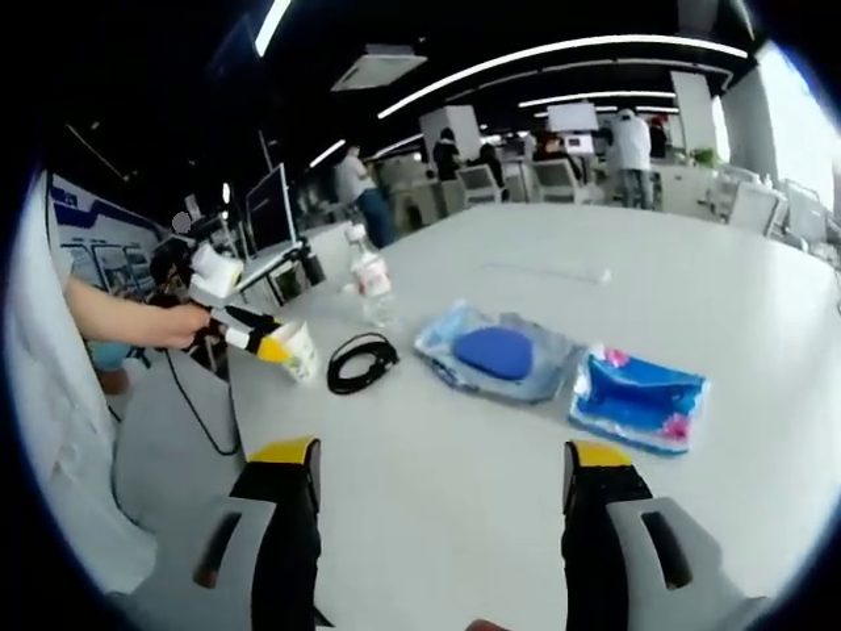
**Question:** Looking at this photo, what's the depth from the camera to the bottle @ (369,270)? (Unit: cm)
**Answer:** 42 cm

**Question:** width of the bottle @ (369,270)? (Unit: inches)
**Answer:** 2 in

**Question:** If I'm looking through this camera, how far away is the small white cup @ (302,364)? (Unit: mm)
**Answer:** 373 mm

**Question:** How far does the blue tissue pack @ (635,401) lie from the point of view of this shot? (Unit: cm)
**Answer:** 21 cm

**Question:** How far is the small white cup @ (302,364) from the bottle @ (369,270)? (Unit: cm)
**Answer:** 18 cm

